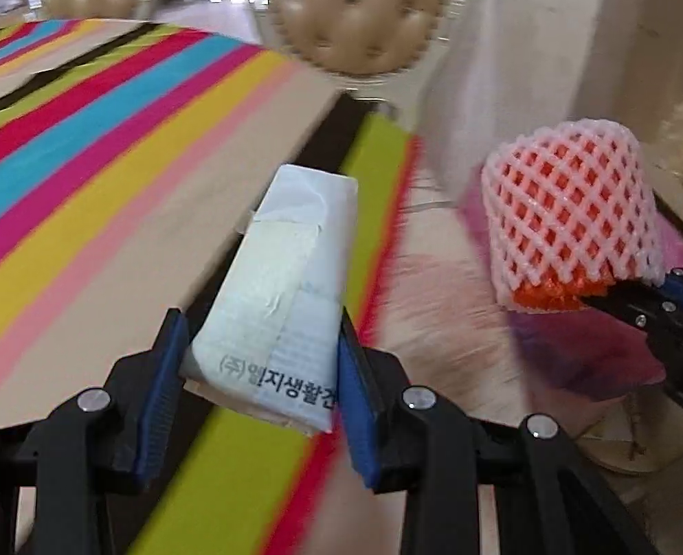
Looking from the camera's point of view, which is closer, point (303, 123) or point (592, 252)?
point (592, 252)

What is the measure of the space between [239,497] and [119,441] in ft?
0.35

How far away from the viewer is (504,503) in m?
0.07

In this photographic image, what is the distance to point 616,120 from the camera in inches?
16.75

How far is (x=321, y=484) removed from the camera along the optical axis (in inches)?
6.46

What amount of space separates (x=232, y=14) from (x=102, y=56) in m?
3.75

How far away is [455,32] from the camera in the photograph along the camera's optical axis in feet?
2.69

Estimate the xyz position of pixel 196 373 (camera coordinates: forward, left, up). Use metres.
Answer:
(0.103, 0.036, -0.026)

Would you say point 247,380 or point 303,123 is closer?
point 247,380

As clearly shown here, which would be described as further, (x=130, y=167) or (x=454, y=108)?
(x=454, y=108)

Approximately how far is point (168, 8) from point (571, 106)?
4521mm

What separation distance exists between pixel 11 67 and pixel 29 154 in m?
0.32

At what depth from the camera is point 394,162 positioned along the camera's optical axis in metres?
0.34

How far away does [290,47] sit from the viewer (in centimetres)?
89.8

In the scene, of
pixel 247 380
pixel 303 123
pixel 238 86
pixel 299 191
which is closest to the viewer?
pixel 247 380

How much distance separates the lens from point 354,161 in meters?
0.33

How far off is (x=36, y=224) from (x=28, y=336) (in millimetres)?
98

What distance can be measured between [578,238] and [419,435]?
110 millimetres

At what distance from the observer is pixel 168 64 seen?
0.45 m

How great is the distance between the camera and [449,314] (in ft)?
0.79

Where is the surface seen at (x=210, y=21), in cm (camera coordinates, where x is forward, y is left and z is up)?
(317.6, 111.3, 230.1)

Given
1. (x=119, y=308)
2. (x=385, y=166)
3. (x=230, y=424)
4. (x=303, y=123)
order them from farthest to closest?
(x=303, y=123)
(x=385, y=166)
(x=119, y=308)
(x=230, y=424)

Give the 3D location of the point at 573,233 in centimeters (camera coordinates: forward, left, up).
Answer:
(14.5, -9.0, 1.3)
